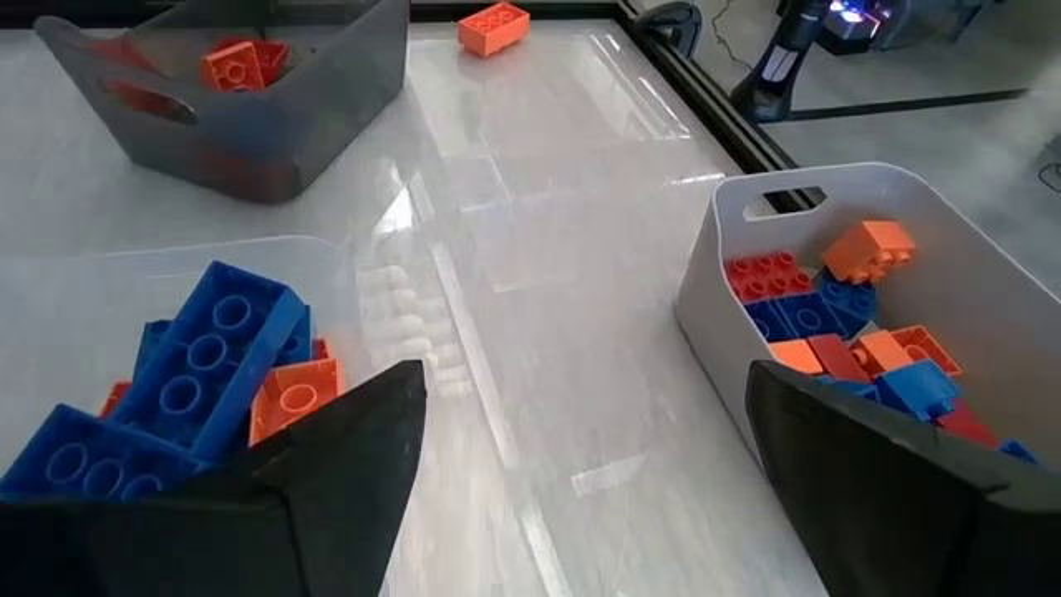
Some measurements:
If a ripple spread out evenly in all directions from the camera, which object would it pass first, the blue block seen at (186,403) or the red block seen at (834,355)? the blue block
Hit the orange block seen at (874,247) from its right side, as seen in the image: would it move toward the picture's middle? yes
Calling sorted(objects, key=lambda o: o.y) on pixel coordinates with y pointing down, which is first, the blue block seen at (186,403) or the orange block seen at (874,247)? the orange block
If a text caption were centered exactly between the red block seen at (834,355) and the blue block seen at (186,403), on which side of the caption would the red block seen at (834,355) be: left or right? right
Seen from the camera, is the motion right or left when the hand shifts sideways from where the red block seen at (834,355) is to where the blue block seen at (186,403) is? left
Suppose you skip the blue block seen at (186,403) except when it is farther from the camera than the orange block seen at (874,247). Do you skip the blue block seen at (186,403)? yes
